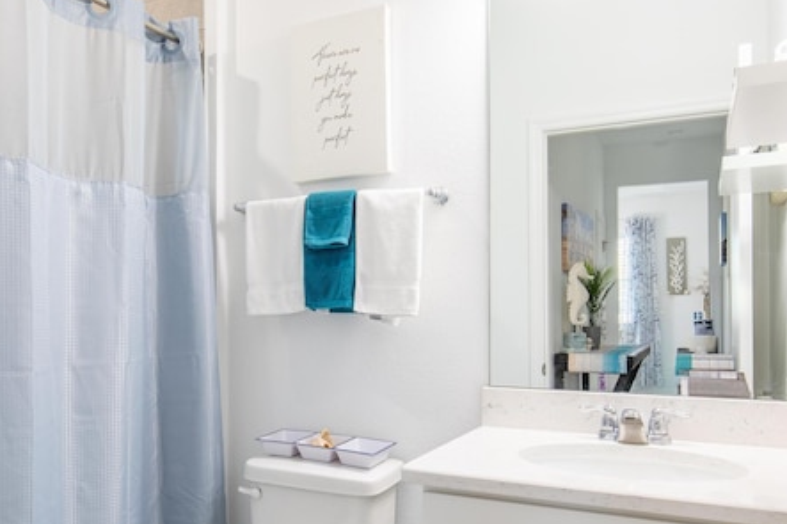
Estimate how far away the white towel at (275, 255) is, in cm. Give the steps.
Endpoints: (275, 198), (275, 315)
Physical size ~ 34.6 cm
Size in the image = 315 - 198 = 117 px
Focal length ~ 640 px
Distance from the camera = focal length * physical size / size in the image = 640 * 34.6 / 117 = 189.3 cm
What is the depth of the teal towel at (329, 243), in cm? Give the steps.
Endpoints: (330, 190), (329, 311)
Physical size ~ 33.8 cm
Size in the image = sqrt((330 - 329)**2 + (311 - 190)**2) = 121 px
Distance from the camera = focal length * physical size / size in the image = 640 * 33.8 / 121 = 178.8 cm
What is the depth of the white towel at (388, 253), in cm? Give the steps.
Endpoints: (390, 188), (387, 317)
Physical size ~ 34.7 cm
Size in the image = sqrt((390 - 387)**2 + (317 - 188)**2) = 129 px
Distance from the camera = focal length * physical size / size in the image = 640 * 34.7 / 129 = 172.2 cm
